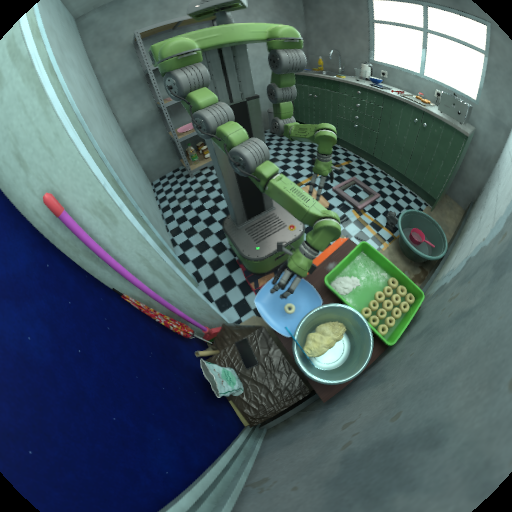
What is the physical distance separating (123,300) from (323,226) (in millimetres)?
631

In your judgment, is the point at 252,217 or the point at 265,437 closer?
the point at 265,437

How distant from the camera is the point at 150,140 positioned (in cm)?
190.6

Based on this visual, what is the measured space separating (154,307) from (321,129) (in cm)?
87.4

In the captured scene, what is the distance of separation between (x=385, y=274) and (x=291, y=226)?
0.619 meters

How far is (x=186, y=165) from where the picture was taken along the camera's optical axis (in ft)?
6.575

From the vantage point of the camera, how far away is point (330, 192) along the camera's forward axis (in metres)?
1.704

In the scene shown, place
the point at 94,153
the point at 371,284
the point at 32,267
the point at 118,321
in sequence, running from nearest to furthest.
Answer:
the point at 32,267
the point at 118,321
the point at 94,153
the point at 371,284

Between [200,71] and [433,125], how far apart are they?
178.4 cm

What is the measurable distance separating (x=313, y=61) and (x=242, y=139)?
3.019 metres

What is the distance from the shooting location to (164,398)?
0.404 m

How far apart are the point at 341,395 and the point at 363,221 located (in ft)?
4.353

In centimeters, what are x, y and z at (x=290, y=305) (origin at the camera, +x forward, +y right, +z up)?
(83.3, 14.7, -21.1)

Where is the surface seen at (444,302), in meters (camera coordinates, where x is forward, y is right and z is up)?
(0.494, 0.689, -0.170)

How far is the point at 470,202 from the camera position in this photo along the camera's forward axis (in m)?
1.256

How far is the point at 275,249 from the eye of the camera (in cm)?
115.3

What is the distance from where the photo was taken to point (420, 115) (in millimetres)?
987

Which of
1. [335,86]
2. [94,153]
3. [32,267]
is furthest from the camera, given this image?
[335,86]

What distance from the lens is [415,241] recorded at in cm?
120.7

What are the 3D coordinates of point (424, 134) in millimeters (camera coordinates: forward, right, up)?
(1070, 1443, 1041)

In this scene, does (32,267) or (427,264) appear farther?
(427,264)

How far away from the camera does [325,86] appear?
63.88 inches

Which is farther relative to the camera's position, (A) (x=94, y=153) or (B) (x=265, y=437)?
(B) (x=265, y=437)
